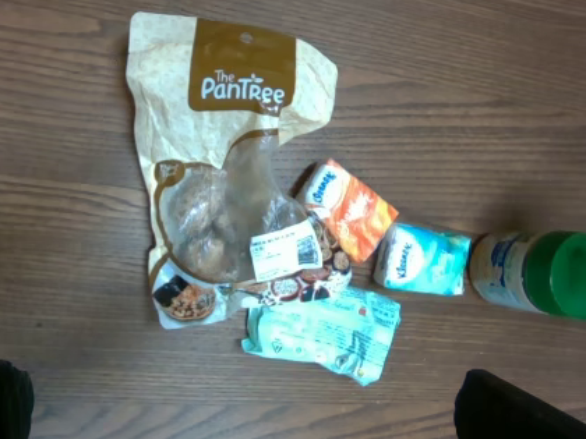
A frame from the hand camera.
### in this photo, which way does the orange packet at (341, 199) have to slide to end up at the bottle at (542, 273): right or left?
Right.

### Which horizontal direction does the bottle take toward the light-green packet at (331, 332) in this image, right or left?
Left.

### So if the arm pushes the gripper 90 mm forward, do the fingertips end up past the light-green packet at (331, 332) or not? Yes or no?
No.

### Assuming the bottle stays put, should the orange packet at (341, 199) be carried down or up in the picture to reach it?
Down.

